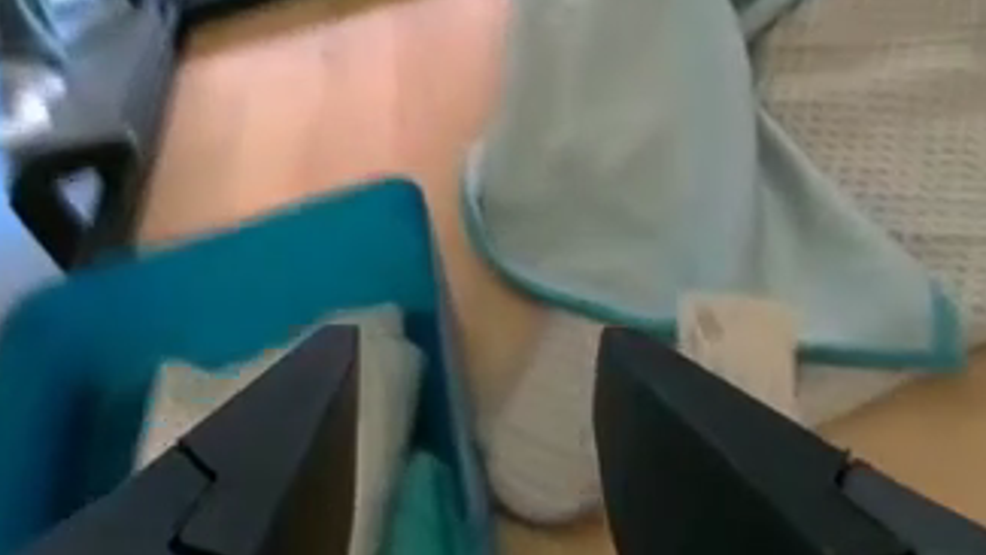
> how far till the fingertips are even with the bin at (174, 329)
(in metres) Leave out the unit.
0.288
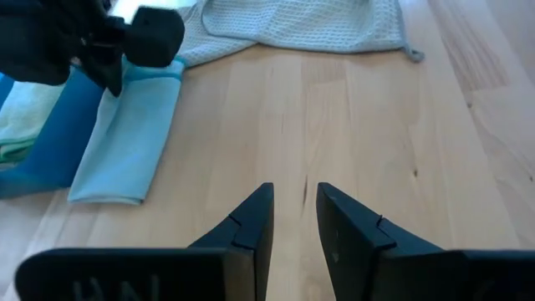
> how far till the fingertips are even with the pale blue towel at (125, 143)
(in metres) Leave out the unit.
0.200
